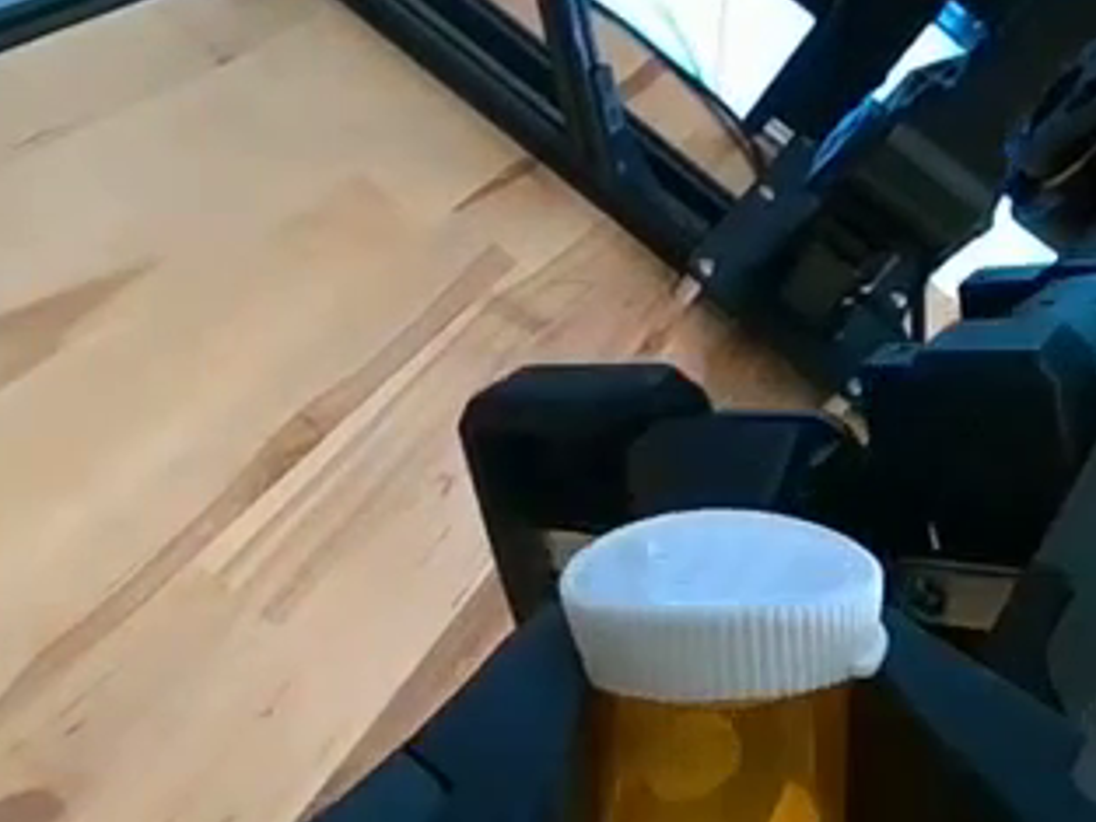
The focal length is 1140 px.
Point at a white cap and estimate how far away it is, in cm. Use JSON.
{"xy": [719, 603], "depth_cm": 8.5}
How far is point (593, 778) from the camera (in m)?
0.088
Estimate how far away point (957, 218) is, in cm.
58.7
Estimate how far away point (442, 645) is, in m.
0.437
